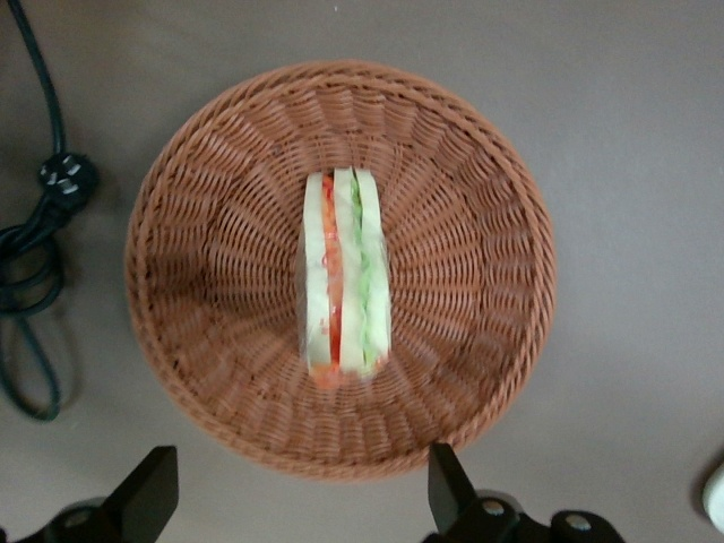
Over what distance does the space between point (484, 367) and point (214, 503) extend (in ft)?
0.891

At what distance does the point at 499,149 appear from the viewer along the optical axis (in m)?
0.281

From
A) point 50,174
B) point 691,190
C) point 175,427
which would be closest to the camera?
point 50,174

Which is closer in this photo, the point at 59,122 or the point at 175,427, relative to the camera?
the point at 59,122

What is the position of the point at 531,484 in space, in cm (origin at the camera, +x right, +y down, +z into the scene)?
(14.8, 18.5, 38.8)

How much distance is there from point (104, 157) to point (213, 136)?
0.107 metres

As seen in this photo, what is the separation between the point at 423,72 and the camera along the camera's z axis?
32.1cm

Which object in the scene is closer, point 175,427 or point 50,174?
point 50,174

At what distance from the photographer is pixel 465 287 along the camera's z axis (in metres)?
0.337

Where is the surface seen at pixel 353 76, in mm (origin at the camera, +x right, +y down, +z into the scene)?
(-7, -127, 277)

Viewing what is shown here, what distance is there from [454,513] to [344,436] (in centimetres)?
24.0

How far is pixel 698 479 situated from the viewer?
38.7cm

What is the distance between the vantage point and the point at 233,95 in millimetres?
279

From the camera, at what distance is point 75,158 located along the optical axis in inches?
12.18

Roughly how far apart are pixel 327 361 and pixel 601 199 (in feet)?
0.830

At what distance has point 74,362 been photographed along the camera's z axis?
36.6 centimetres

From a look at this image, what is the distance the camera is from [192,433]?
37.9cm

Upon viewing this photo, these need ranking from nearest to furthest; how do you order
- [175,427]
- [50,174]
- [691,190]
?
[50,174] < [691,190] < [175,427]

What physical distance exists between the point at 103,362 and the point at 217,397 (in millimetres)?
118

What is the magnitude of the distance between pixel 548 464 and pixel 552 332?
0.122 meters

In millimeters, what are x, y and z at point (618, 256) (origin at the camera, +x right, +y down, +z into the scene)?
(202, -17, 347)

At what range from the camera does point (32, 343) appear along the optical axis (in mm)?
354

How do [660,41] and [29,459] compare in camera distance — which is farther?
[29,459]
